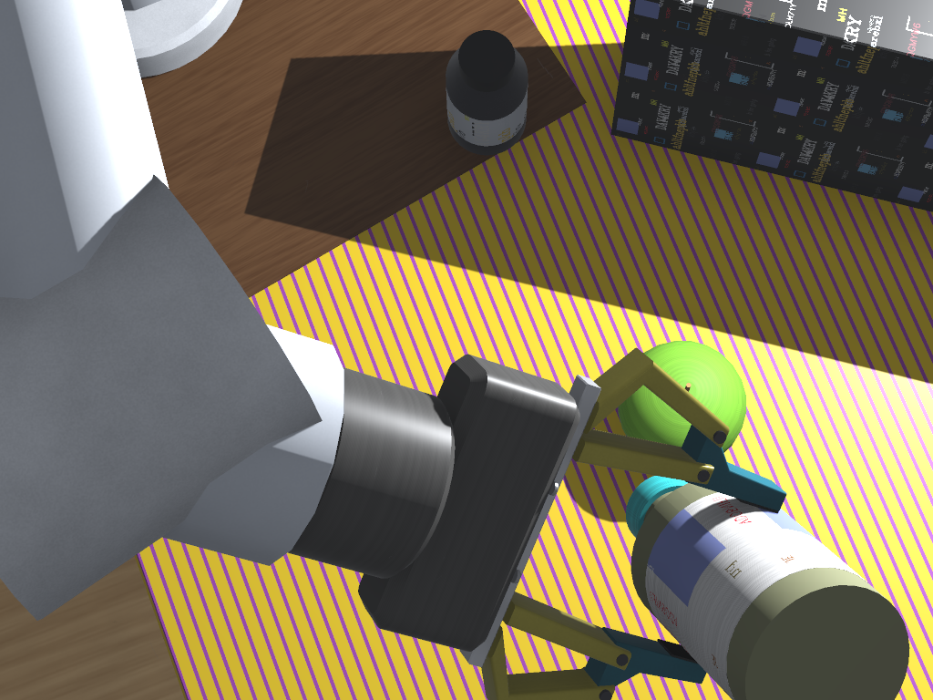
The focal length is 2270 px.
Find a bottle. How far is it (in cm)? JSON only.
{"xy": [761, 599], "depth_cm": 76.3}
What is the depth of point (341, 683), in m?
1.200
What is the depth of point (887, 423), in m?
1.234
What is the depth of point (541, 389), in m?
0.769
